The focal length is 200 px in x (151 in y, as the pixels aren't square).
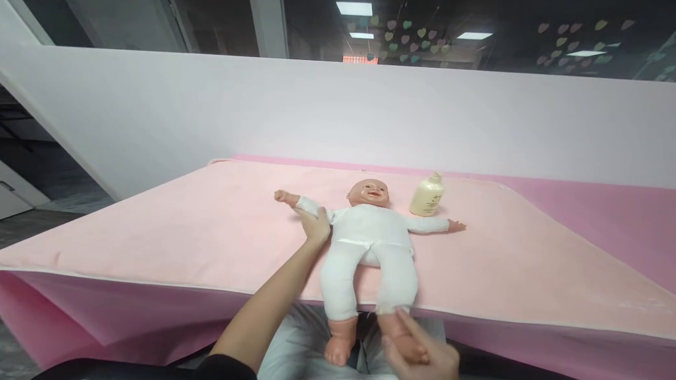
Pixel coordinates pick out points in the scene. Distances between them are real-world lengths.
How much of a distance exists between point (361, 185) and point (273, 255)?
0.311 meters

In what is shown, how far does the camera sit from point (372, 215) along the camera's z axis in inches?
18.38

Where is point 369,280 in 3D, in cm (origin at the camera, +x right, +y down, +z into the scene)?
(5.8, 21.9, 35.3)

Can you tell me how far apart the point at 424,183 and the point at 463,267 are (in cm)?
27.9

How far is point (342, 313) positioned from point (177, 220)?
1.606 feet

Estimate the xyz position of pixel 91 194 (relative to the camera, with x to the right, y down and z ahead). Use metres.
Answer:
(-1.870, 0.050, 1.675)

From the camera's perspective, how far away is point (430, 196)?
52.5 cm

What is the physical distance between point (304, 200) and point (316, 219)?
7.5 centimetres

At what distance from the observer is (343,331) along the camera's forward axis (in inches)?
10.76

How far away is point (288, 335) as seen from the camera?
17.18 inches

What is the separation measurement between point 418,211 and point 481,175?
2.072 feet

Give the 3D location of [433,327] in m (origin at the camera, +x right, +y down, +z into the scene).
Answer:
(0.256, 0.486, 0.492)

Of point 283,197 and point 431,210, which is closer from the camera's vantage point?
point 283,197

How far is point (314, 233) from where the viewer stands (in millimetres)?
422

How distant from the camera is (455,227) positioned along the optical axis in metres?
0.496

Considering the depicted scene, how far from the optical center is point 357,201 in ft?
1.737

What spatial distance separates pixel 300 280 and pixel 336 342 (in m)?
0.123

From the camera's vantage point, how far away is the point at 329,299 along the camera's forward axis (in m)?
0.296

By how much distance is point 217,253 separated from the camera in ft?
1.388
